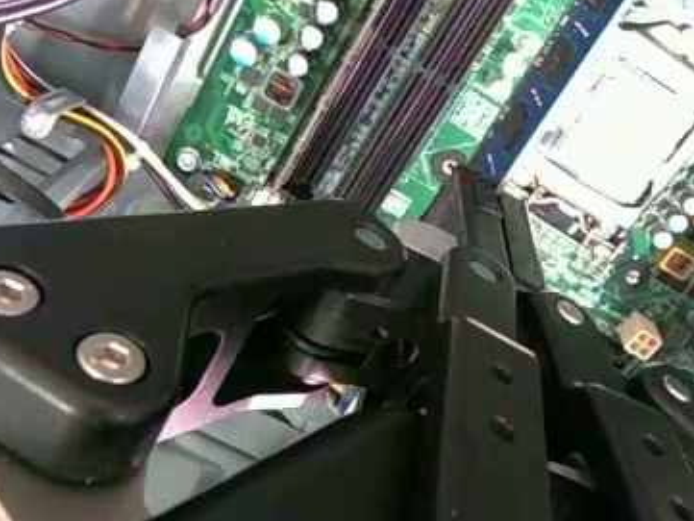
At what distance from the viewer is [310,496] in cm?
7.5

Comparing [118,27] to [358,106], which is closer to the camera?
[358,106]

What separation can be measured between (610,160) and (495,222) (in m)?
0.098

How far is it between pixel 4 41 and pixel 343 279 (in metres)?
0.147

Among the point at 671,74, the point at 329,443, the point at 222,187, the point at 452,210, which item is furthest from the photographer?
the point at 222,187

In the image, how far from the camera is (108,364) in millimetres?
77

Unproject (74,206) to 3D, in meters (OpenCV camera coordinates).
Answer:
(-0.079, -0.016, 0.229)

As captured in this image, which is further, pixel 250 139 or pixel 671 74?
pixel 250 139

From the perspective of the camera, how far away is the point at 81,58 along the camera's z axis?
25.9cm

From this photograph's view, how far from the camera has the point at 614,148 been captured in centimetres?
23.1

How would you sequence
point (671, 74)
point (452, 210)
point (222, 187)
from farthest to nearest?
1. point (222, 187)
2. point (671, 74)
3. point (452, 210)

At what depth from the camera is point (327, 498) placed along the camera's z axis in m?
0.076

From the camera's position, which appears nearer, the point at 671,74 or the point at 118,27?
the point at 671,74

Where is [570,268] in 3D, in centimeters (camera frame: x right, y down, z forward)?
(7.7, 0.3, 25.7)

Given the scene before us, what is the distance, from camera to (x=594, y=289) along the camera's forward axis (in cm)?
26.0

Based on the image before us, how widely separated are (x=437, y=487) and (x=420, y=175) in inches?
7.21

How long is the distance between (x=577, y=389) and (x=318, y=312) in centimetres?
3.8

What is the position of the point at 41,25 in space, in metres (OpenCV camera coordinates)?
(-0.097, -0.075, 0.252)

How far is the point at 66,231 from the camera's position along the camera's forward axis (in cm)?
9.1

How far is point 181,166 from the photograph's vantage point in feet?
0.831

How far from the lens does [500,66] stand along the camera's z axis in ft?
0.751

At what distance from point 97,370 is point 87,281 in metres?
0.014
